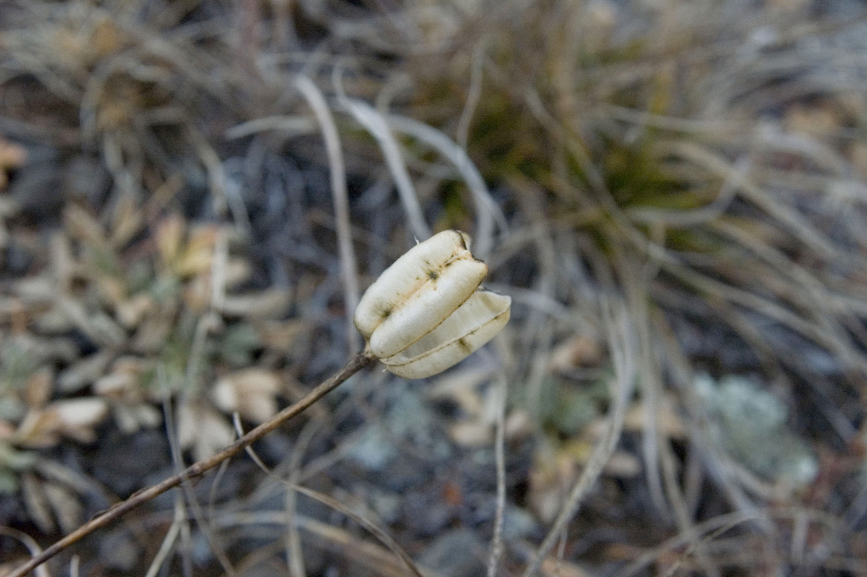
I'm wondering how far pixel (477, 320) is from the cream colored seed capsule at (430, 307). 9 millimetres
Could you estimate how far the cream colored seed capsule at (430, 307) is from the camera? 103 millimetres
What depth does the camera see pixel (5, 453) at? 152 millimetres
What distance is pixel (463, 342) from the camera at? 107 millimetres
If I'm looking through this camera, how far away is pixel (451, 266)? 102 millimetres
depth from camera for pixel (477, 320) 109 millimetres
